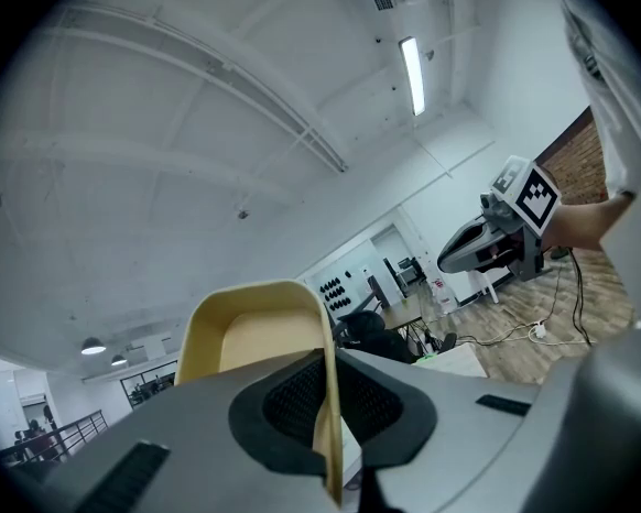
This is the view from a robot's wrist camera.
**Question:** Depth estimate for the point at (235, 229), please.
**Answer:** ~3.510 m

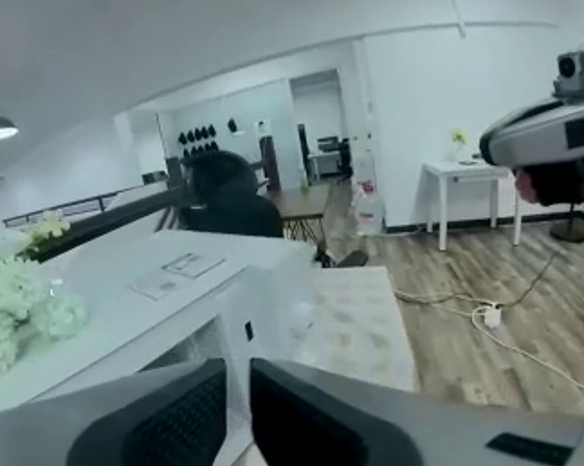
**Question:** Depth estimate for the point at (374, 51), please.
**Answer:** ~2.575 m

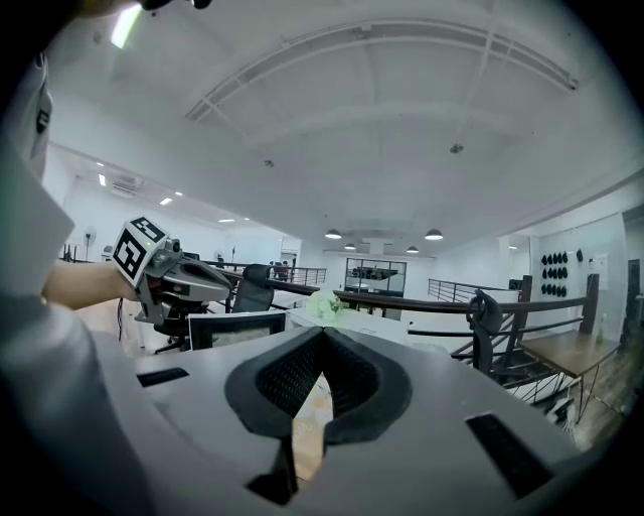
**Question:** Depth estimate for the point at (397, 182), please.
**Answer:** ~3.357 m

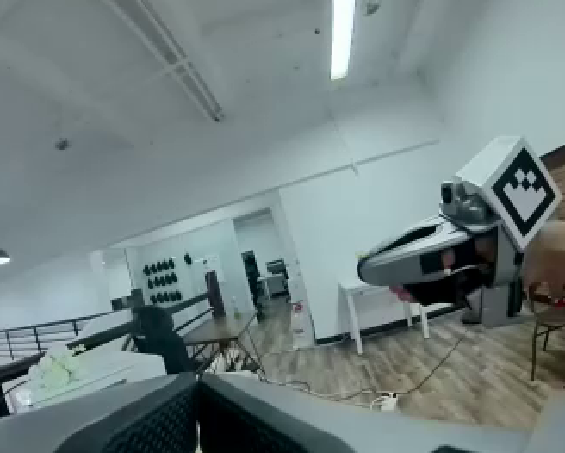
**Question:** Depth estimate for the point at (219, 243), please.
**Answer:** ~5.282 m

